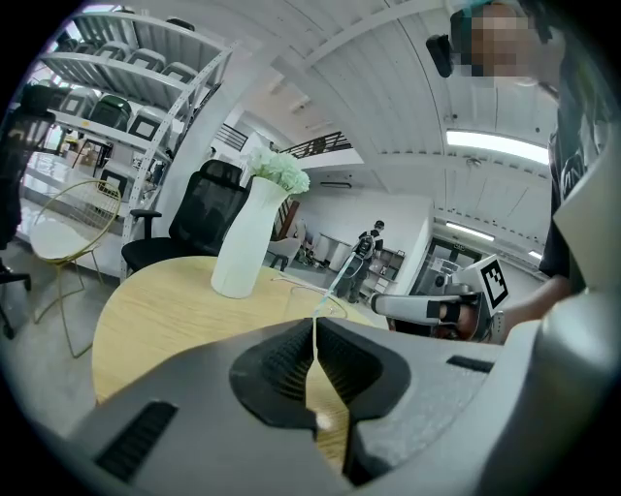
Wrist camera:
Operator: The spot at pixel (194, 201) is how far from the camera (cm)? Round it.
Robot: 89 centimeters.
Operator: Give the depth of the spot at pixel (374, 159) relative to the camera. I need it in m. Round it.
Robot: 2.40 meters.
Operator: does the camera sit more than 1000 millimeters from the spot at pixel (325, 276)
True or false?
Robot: True.
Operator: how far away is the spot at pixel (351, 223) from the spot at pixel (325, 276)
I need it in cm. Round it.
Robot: 177 centimeters.
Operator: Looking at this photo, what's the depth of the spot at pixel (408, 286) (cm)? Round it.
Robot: 372 centimeters.
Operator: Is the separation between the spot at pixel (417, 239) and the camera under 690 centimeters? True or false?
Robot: True.
